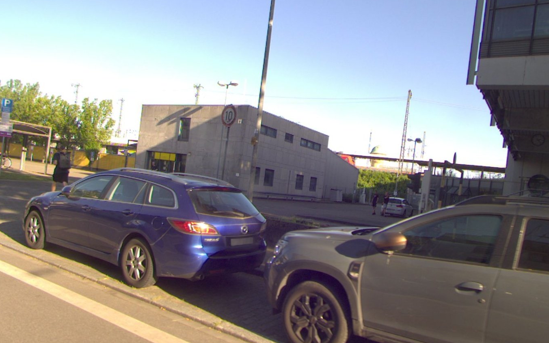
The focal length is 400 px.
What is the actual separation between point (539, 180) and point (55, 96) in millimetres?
54634

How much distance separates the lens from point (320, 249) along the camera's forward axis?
3.75 m

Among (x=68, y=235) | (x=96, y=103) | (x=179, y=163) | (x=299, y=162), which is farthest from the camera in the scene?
(x=96, y=103)

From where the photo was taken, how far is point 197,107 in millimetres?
33485

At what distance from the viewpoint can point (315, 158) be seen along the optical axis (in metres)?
39.3

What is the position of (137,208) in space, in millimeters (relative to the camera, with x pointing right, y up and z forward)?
(-1817, -479, 5426)

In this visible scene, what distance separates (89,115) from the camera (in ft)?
149

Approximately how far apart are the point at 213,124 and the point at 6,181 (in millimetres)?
16308

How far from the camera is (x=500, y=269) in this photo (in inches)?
117

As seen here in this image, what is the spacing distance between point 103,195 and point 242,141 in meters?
24.6

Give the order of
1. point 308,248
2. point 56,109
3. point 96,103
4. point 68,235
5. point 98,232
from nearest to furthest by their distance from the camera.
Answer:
point 308,248
point 98,232
point 68,235
point 96,103
point 56,109

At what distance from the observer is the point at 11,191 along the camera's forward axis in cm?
1491

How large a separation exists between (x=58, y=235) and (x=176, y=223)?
2.66 m

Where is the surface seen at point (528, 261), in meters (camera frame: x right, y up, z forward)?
(1.94, -0.66, 2.93)

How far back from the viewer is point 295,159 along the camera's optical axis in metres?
36.3

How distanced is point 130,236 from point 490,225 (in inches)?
175

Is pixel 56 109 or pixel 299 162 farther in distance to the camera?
pixel 56 109

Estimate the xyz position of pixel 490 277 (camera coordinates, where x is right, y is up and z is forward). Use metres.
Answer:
(1.65, -0.78, 2.95)

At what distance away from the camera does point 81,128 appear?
156 feet

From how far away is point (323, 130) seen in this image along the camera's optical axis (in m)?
41.2

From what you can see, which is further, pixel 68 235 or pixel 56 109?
pixel 56 109

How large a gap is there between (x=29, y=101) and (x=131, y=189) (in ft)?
189

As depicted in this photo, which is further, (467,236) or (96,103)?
(96,103)
